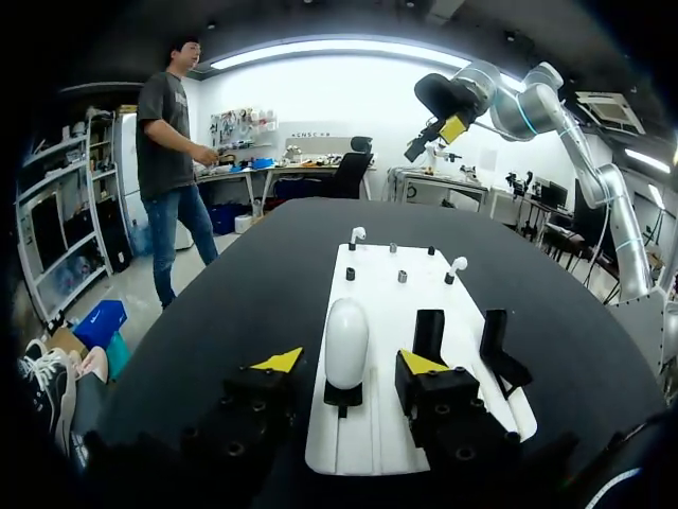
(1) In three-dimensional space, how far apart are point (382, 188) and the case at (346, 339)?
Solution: 3.03 meters
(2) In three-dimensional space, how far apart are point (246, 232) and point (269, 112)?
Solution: 3.04 meters
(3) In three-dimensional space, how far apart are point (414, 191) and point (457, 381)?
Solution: 2.84 meters
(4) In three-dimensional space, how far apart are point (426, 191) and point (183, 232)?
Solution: 3.13 meters
